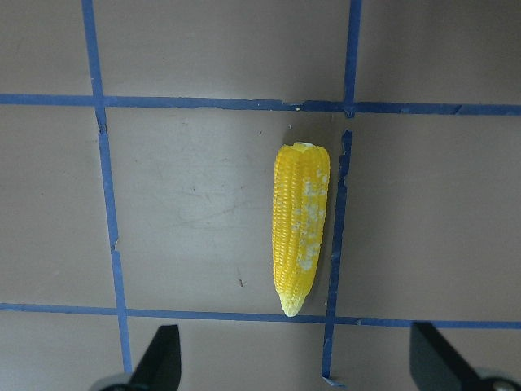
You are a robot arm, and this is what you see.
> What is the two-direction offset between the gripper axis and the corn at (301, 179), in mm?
right by 22 millimetres, up by 54 millimetres
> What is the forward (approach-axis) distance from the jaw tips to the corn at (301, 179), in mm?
182 millimetres
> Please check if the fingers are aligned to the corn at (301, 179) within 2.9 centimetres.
no
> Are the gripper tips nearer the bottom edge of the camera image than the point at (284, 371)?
no
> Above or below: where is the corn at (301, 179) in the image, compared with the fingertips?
above
